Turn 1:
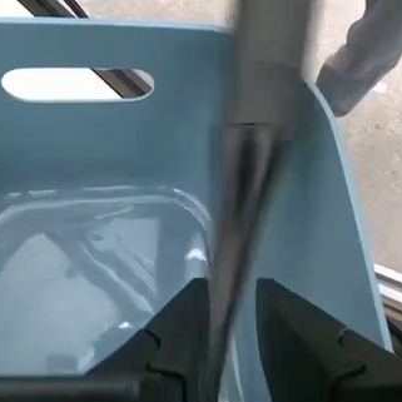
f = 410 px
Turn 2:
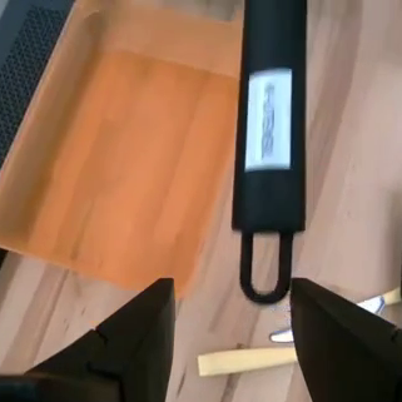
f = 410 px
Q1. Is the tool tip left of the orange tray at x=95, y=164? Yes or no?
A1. No.

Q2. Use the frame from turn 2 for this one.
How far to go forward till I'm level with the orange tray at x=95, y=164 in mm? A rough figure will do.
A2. 316

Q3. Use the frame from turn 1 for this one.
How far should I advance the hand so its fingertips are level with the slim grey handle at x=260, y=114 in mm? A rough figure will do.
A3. 51

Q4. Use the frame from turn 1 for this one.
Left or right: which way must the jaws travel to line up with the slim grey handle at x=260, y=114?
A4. right

